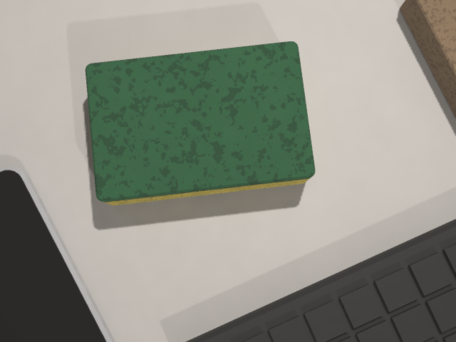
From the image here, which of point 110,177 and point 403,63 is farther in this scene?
point 403,63

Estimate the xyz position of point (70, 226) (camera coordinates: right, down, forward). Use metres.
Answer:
(-0.082, 0.029, 0.296)

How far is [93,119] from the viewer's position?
0.274m

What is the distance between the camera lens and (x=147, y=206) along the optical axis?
297 mm

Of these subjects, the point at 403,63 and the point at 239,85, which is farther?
the point at 403,63

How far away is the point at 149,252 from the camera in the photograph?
29.4 centimetres

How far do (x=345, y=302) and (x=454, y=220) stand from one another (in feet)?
0.237

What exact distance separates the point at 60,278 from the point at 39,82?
0.106 metres

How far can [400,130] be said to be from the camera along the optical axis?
0.995 feet

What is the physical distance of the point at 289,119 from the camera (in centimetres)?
27.4

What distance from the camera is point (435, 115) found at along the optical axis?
30.4 centimetres

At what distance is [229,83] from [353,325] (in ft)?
0.432

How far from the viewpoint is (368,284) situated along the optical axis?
0.276 metres

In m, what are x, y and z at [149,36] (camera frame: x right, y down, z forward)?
(-0.043, -0.074, 0.310)

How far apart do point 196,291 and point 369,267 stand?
0.088m

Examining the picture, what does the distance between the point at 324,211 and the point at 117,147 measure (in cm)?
11.2

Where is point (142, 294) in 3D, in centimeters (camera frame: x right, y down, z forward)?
(-4.4, 6.4, 29.1)

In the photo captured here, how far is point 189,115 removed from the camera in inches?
10.79

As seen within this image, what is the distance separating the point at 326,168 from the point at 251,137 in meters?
0.052

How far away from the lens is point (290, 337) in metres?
0.272
